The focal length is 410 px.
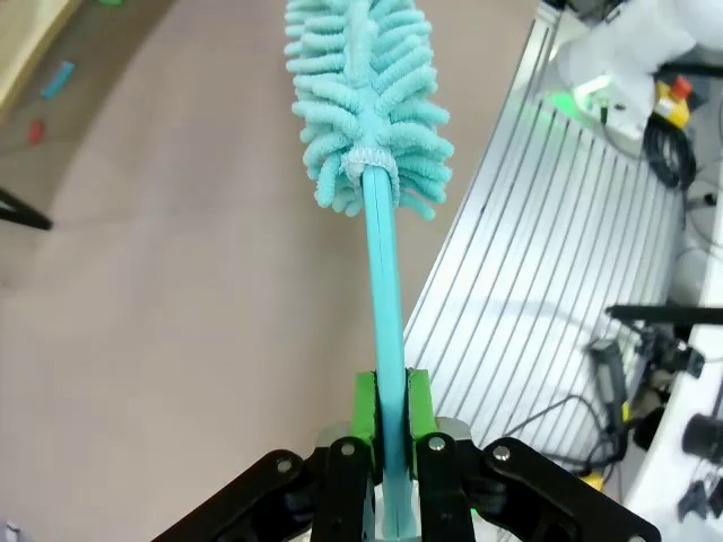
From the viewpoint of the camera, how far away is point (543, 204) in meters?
0.601

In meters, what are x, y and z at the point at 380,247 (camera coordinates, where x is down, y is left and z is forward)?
(-0.010, -0.004, 0.141)

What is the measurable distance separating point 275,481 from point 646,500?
0.741 m

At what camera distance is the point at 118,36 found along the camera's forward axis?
362 mm

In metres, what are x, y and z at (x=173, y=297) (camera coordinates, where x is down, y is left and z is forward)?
(0.019, 0.191, 0.372)

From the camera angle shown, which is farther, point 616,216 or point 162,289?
point 616,216

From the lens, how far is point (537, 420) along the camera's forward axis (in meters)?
0.589

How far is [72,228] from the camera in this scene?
0.353 meters

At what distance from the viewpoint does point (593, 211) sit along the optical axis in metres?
0.619

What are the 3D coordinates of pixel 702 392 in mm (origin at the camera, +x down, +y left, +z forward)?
(204, -599, 539)

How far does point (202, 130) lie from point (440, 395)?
0.457m

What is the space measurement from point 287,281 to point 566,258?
45.1 centimetres

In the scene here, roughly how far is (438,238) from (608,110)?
452 millimetres

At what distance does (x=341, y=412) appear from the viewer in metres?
0.400

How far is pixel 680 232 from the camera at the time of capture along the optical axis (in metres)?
0.658

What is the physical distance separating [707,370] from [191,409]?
807 mm

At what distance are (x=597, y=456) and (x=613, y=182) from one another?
49.0 centimetres

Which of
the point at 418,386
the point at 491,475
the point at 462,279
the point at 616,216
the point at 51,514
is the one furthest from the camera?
the point at 616,216

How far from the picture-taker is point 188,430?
1.216 feet

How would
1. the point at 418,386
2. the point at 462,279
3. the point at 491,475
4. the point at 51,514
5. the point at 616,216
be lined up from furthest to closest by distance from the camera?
the point at 616,216 > the point at 462,279 > the point at 51,514 > the point at 418,386 > the point at 491,475

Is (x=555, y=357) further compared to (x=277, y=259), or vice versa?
(x=555, y=357)

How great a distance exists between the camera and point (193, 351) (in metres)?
0.375

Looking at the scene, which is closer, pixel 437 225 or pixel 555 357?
pixel 437 225
